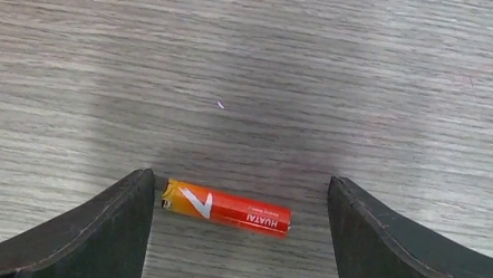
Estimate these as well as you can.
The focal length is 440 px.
* **the red-orange battery located at (186,199) length:** 44 mm
